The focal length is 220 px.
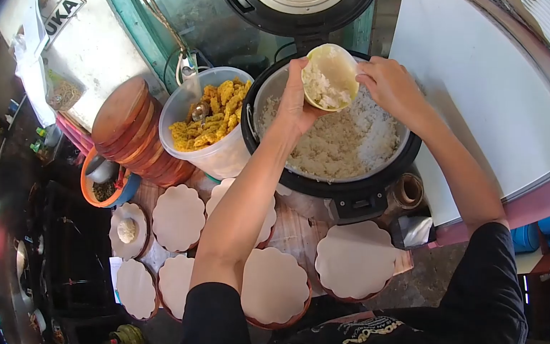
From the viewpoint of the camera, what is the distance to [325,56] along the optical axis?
0.325 metres

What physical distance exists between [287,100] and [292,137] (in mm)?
55

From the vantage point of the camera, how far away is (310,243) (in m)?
0.645

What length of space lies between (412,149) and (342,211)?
180mm

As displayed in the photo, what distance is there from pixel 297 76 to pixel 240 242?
0.244m

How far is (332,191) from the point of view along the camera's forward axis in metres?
0.347

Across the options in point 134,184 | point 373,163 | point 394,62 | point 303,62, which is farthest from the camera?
point 134,184

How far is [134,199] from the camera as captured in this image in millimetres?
827

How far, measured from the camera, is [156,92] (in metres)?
0.668

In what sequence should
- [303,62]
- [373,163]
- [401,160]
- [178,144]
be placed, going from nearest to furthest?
[303,62] → [401,160] → [373,163] → [178,144]

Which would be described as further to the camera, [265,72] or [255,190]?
[265,72]

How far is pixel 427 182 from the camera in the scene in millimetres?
490

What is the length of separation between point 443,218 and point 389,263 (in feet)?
0.683

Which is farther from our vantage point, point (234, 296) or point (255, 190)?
point (234, 296)

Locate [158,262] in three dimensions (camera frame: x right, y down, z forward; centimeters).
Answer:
(-45.5, 33.7, 70.7)

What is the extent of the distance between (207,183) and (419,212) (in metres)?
0.708

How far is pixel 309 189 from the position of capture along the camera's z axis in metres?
0.355

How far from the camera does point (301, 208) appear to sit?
0.619 metres

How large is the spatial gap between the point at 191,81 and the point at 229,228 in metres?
0.572

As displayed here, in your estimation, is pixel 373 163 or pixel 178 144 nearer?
pixel 373 163

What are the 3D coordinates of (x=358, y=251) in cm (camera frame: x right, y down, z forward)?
(24.0, 23.2, 58.0)

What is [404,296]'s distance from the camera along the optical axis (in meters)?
1.087

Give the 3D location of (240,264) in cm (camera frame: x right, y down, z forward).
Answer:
(-5.1, 12.9, 28.9)
